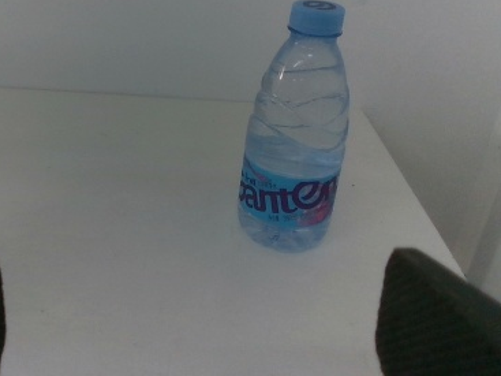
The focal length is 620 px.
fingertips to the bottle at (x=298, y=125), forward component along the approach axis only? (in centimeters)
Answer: ~24.8 cm
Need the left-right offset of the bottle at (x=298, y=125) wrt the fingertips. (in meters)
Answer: 0.075 m to the right
